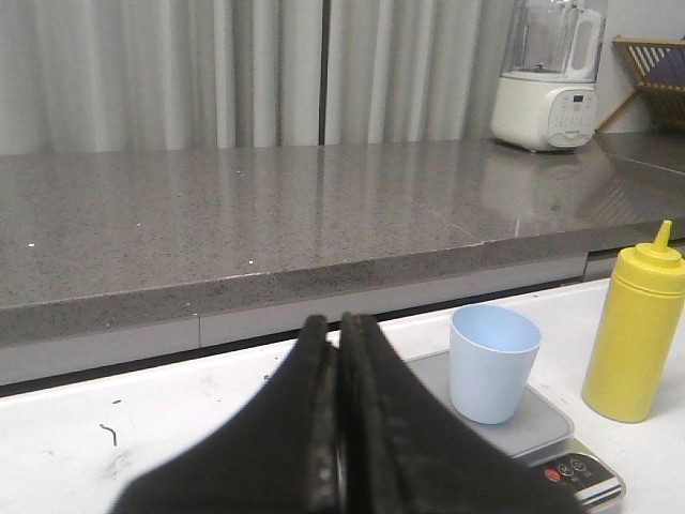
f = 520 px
**Question:** Camera distance of point (189,106)?
(1) 113.6 cm
(2) 330.0 cm
(3) 193.6 cm
(4) 562.6 cm
**Answer:** (1)

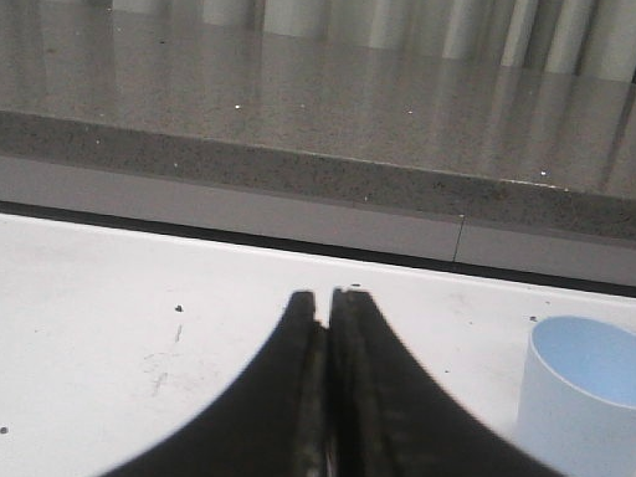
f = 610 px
**Question:** Camera distance of point (558,466)?
(1) 11.4 cm
(2) 52.7 cm
(3) 19.0 cm
(4) 31.7 cm
**Answer:** (4)

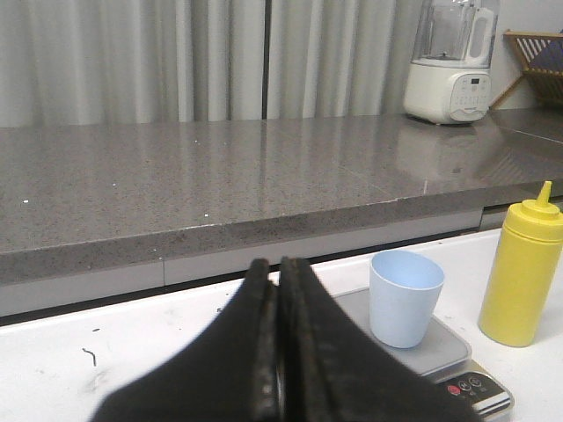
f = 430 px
**Question:** Camera distance of point (106,56)?
(1) 107.4 cm
(2) 319.4 cm
(3) 185.2 cm
**Answer:** (1)

